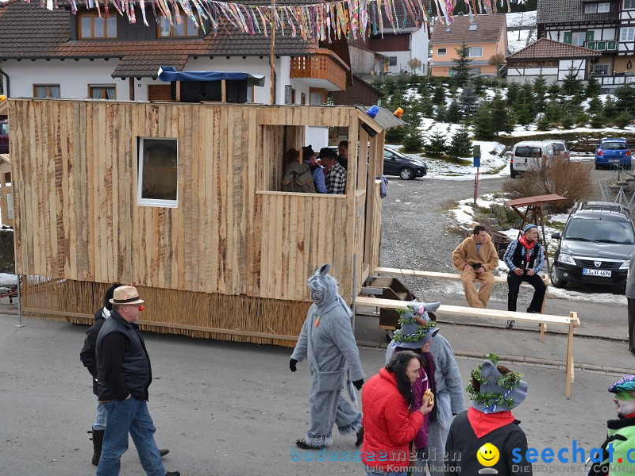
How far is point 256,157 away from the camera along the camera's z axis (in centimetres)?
881

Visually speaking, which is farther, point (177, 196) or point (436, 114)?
point (436, 114)

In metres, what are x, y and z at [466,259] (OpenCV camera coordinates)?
(2.30, 0.32, 10.48)

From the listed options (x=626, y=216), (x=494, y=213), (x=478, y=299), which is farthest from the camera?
(x=494, y=213)

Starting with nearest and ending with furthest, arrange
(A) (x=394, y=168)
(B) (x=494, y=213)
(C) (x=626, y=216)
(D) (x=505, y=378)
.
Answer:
(D) (x=505, y=378)
(C) (x=626, y=216)
(B) (x=494, y=213)
(A) (x=394, y=168)

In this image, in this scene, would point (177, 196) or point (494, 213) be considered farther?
point (494, 213)

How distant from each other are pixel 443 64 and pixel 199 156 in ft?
197

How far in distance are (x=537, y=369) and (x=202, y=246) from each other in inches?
185

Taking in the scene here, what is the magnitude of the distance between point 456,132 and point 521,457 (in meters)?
32.2

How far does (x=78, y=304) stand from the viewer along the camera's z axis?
9.84 m

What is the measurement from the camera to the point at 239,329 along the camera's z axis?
30.5 ft

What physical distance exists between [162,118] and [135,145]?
0.54 metres

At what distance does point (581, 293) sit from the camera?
13664mm

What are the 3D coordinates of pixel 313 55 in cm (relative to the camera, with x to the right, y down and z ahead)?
(-12, -605, 2241)

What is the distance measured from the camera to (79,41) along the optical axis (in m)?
24.5

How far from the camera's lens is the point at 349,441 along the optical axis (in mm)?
6422

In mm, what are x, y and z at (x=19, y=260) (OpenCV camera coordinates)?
(-4361, 331, 9789)

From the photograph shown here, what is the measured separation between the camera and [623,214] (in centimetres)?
1643

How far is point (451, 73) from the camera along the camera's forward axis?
5564cm

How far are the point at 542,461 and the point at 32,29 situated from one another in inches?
977

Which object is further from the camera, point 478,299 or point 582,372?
point 478,299

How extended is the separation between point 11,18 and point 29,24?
1.00 metres

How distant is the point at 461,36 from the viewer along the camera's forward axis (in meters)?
67.0
